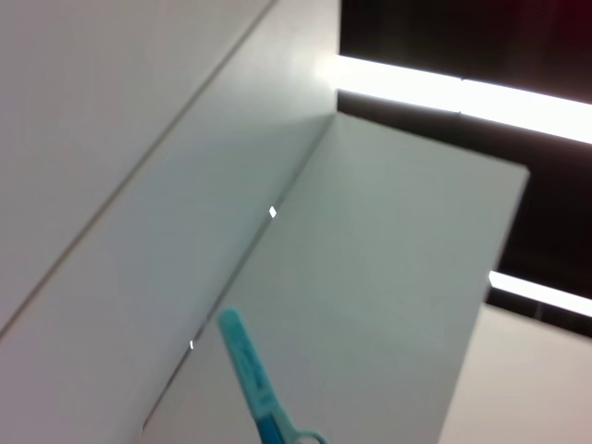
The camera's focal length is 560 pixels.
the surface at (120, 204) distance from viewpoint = 59.5 cm
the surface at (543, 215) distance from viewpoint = 351.3 cm
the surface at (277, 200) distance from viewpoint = 106.2 cm
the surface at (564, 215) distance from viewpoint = 343.0 cm
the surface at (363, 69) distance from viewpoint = 355.8 cm
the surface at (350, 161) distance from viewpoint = 112.4 cm
